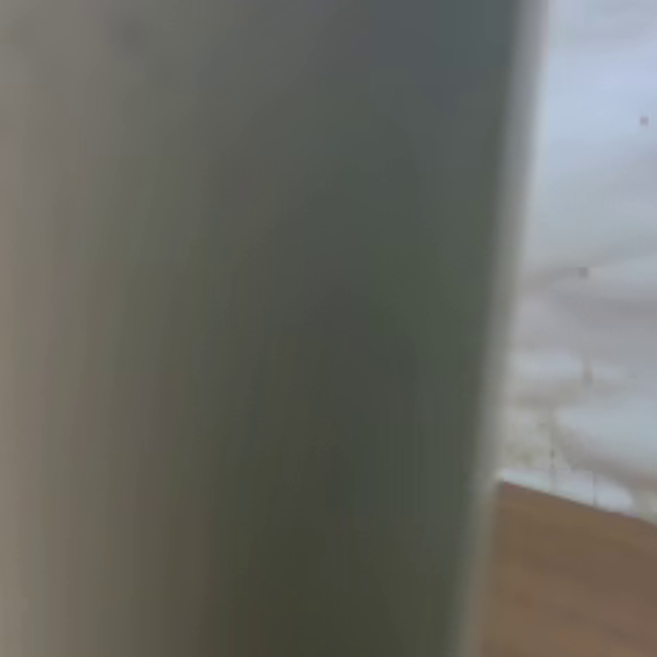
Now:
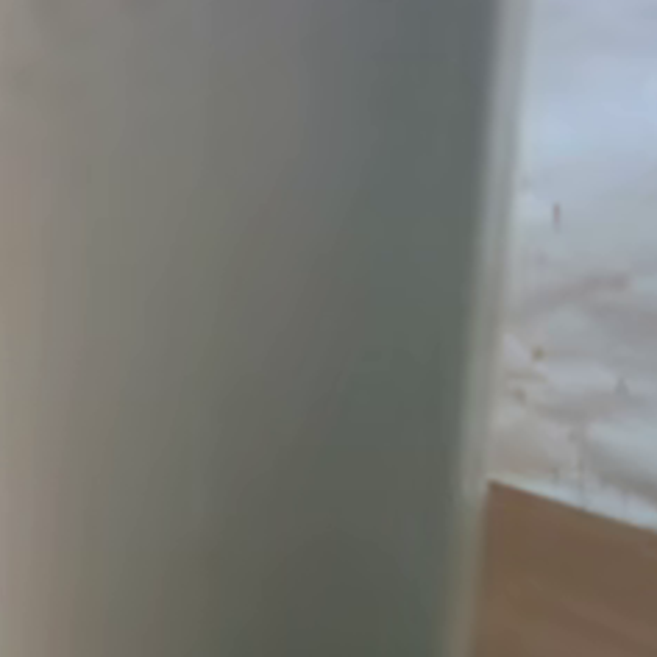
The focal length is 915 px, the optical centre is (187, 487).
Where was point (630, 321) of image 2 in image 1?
[593, 309]
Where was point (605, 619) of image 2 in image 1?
[579, 603]
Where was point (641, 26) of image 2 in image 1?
[591, 20]
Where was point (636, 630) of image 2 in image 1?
[609, 613]
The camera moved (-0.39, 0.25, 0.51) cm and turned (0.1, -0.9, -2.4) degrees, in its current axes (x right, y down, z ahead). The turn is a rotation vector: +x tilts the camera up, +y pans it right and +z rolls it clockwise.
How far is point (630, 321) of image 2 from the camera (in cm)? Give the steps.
In image 1: (593, 309)
Lens distortion: small
Without the rotation = (593, 309) rotated by (-0.1, 0.9, 2.4) degrees = (617, 327)
Disparity in x = 617 − 630 = -13 px
Pixels from centre = 617 − 187 = 430 px
Depth = (focal length × move right − pixels from centre × move ahead) ÷ disparity = (915 × (-0.39) − 430 × 0.51) ÷ (-13) = (-356.85 − 219.3) ÷ (-13) = -576.15 ÷ (-13) = 44.3 cm
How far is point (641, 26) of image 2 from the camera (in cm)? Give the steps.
In image 1: (591, 20)
Lens distortion: small
Without the rotation = (591, 20) rotated by (-0.1, 0.9, 2.4) degrees = (627, 36)
Disparity in x = 627 − 641 = -14 px
Pixels from centre = 627 − 187 = 440 px
Depth = (focal length × move right − pixels from centre × move ahead) ÷ disparity = (915 × (-0.39) − 440 × 0.51) ÷ (-14) = (-356.85 − 224.4) ÷ (-14) = -581.25 ÷ (-14) = 41.5 cm
